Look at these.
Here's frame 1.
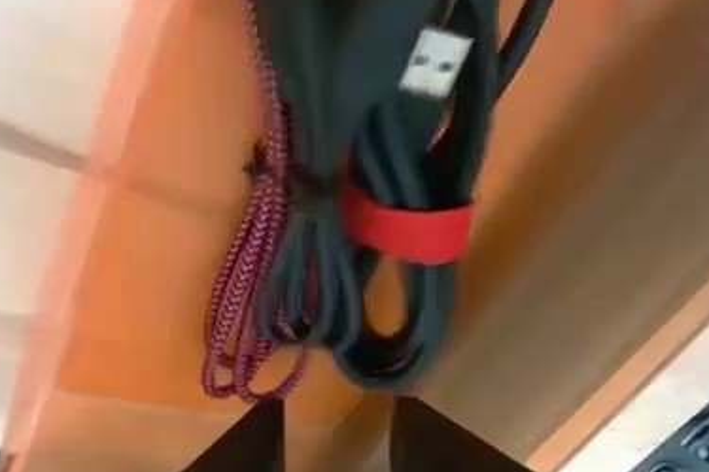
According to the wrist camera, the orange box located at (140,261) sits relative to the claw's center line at 1.1 centimeters up.
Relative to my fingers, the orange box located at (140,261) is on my left.
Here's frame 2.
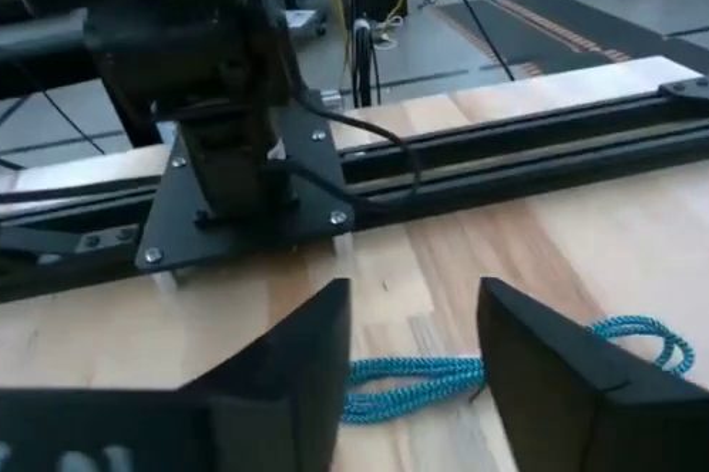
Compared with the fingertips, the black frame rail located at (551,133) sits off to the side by 11.9 centimeters right.
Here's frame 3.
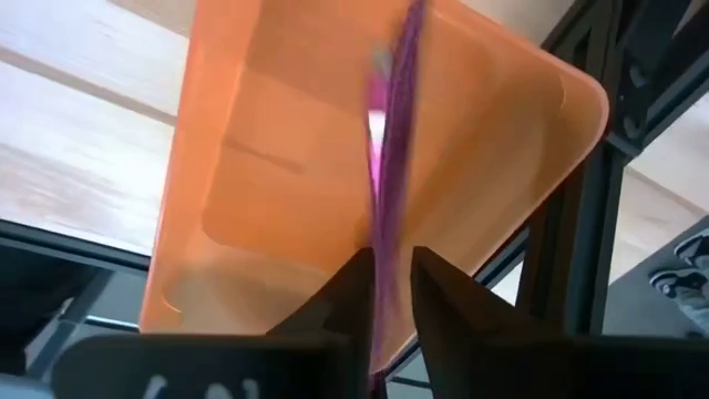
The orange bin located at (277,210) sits 12.7 centimeters from the gripper's fingertips.
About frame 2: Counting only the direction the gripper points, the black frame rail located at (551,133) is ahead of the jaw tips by 23.5 centimeters.
